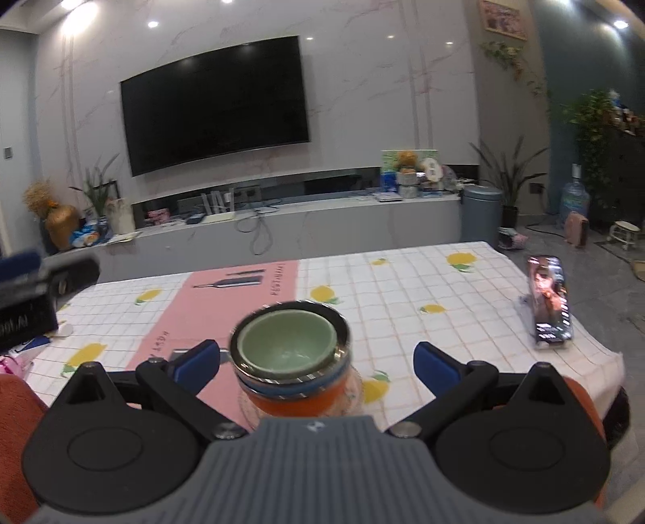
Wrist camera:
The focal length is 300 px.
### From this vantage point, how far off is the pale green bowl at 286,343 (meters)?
Approximately 0.313 m.

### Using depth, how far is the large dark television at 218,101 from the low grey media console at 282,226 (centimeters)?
Approximately 85.7 cm.

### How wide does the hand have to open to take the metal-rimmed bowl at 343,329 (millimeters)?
Approximately 120 mm.

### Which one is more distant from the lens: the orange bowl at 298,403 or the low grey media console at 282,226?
The low grey media console.

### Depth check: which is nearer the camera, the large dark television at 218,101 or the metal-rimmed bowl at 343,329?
The metal-rimmed bowl.

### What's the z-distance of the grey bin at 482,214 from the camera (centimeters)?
Approximately 147.7 cm.

